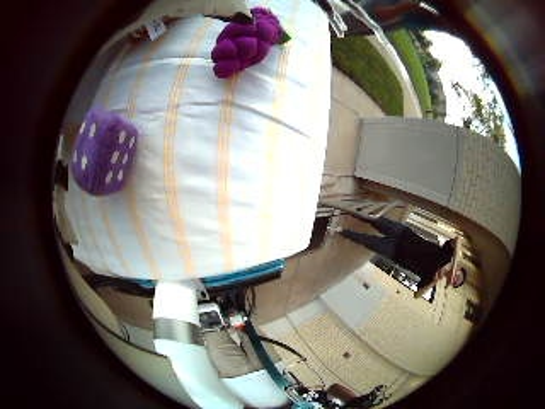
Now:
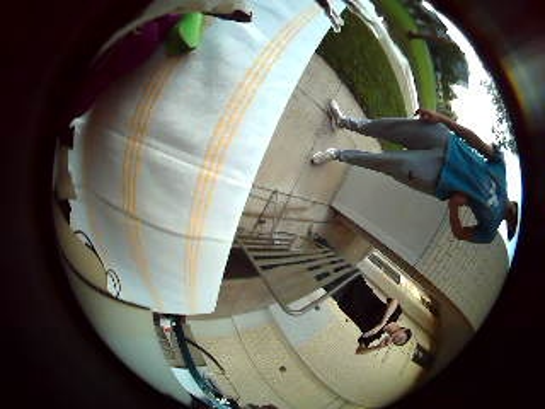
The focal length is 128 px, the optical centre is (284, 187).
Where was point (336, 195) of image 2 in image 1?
[356, 162]
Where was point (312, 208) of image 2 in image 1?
[339, 182]
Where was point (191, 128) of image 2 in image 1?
[304, 78]
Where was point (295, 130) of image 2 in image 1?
hidden
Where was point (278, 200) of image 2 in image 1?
hidden
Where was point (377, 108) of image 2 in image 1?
[365, 74]
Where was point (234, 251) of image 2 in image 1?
hidden
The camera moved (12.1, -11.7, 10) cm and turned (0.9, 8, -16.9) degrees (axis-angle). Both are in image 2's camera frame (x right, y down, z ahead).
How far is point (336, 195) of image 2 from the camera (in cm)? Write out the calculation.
In image 1: (356, 162)
Lens distortion: too large to triangulate
Depth ≈ 155.7 cm
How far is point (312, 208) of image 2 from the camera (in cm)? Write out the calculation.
In image 1: (339, 182)
Lens distortion: small
Without the rotation = (339, 182) rotated by (-0.9, -8, 16.9) degrees = (318, 197)
Shift in y = 197 − 208 = -11 px
Pixels from centre = 197 − 187 = 10 px
Depth = (focal length × move down − pixels from centre × move ahead) / shift = (128 × (-11.7) − 10 × 10) / (-11) = (-1497.6 − 100) / (-11) = -1597.6 / (-11) = 145.2 cm
